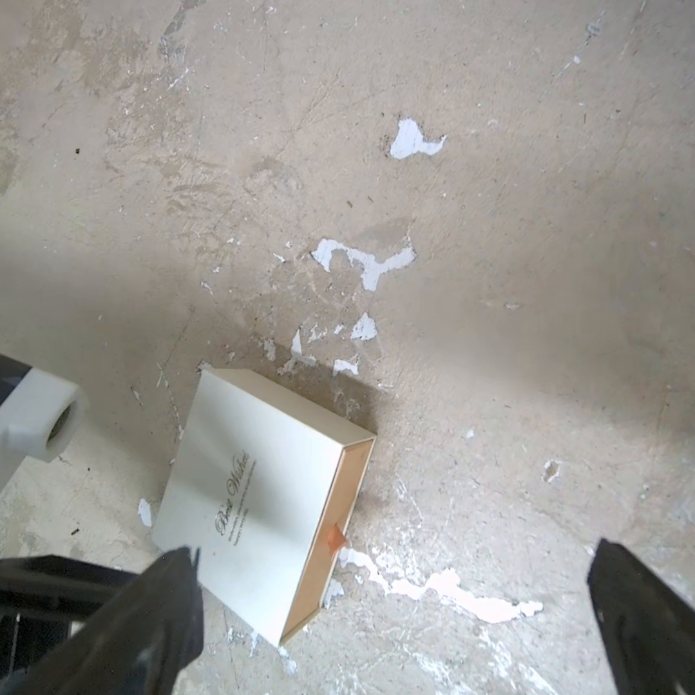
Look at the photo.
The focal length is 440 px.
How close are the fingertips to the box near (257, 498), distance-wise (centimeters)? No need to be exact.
13 centimetres
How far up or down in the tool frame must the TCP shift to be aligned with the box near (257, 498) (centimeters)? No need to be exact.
down 7 centimetres
